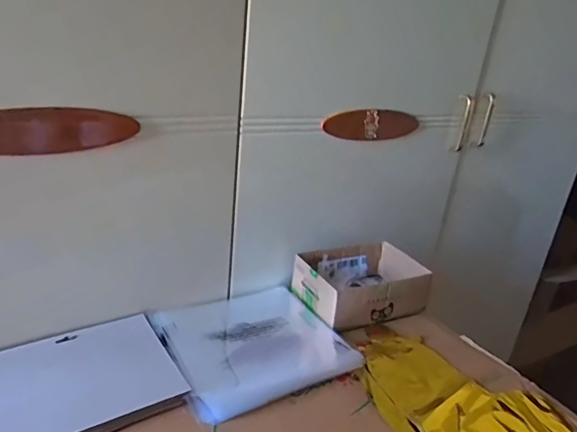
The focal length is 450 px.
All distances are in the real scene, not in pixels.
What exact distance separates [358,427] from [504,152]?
845 millimetres

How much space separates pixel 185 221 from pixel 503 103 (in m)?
0.82

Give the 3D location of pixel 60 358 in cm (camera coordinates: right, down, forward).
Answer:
(-27.1, 17.0, 54.6)

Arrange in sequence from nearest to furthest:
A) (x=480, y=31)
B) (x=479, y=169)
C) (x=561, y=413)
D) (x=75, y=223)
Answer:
1. (x=561, y=413)
2. (x=75, y=223)
3. (x=480, y=31)
4. (x=479, y=169)

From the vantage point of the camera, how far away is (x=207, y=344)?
1.975 feet

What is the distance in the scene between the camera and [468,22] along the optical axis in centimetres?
81.8

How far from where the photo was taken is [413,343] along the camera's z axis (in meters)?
0.66

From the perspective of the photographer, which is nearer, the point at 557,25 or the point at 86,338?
the point at 86,338

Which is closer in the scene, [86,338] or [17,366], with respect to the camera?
[17,366]

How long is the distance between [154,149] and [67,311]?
28.2 centimetres

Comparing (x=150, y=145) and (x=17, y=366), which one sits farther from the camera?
(x=150, y=145)

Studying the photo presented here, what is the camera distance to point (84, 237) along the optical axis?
0.69m

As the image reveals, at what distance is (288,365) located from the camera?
583mm

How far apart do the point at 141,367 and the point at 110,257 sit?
8.62 inches

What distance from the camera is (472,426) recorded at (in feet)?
1.70

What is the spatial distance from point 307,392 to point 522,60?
34.12 inches

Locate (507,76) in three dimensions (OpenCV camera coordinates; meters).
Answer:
(0.509, -0.326, 1.048)

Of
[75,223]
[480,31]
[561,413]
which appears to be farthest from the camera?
[480,31]

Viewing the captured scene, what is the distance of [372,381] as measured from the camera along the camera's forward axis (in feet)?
1.91

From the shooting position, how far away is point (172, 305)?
2.386 ft

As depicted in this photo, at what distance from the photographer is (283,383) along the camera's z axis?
1.837ft

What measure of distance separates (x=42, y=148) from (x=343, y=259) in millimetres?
492

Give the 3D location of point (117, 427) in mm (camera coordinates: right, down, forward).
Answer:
(-177, 219, 475)
